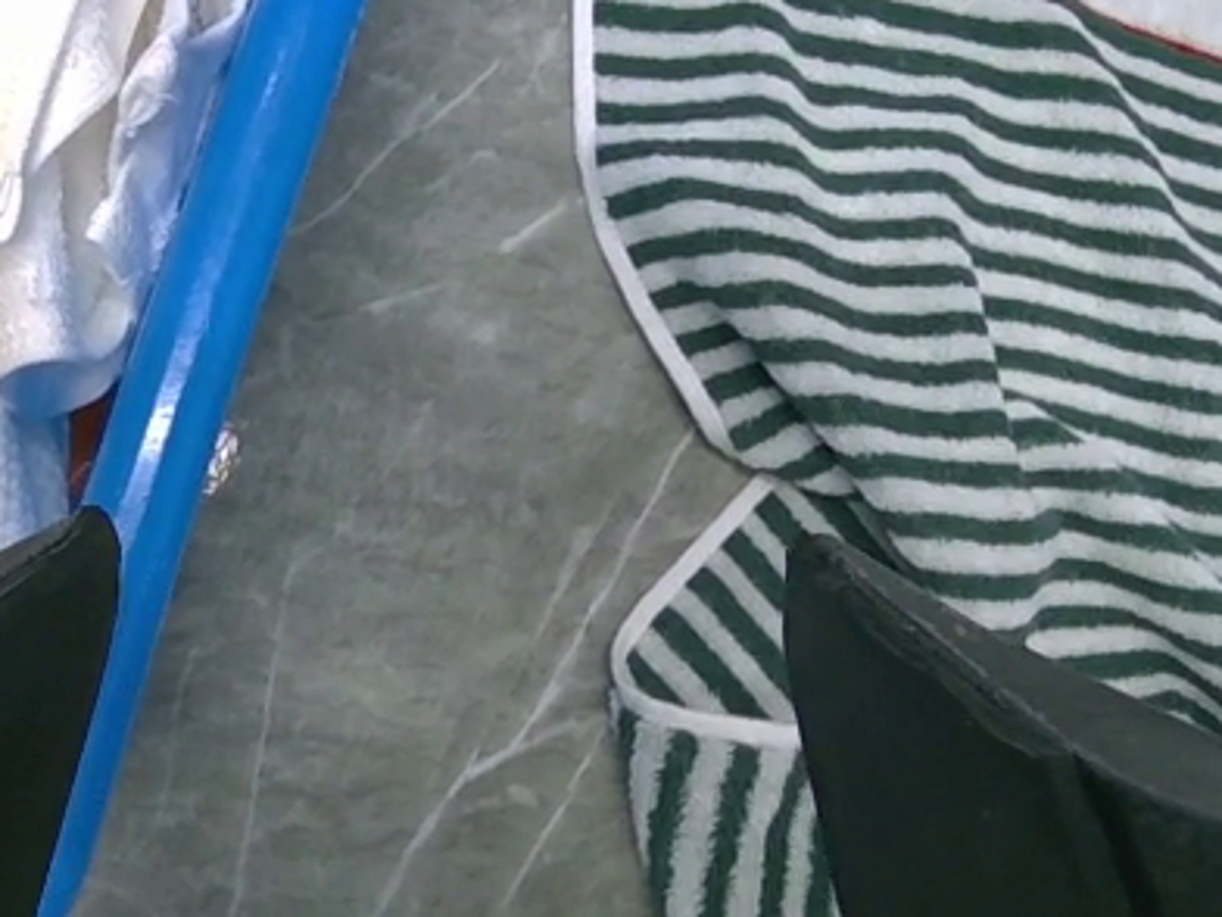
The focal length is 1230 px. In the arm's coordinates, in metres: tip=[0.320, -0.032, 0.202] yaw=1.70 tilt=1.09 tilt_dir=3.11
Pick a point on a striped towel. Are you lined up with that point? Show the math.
Striped towel: at (1002, 101)
Spot straight below the gripper: (264, 597)
Offset right in the picture ≈ 0.239 m
Offset up in the picture ≈ 0.173 m
Picture right, in the arm's axes = (cos(yaw), sin(yaw)) = (cos(1.70), sin(1.70)) = (-0.129, 0.992)
Picture up, in the arm's axes = (-sin(yaw), cos(yaw)) = (-0.992, -0.129)
Move = offset right × picture right + offset up × picture up = 0.239 × (-0.129, 0.992) + 0.173 × (-0.992, -0.129) = (-0.202, 0.215) m
Target = tip + move = (0.320, -0.032) + (-0.202, 0.215) = (0.118, 0.183) m
Length of the move = √((-0.202)² + 0.215²) = 0.295 m
Lined up (within 0.02 m)? 0.295 ≥ 0.02, so no
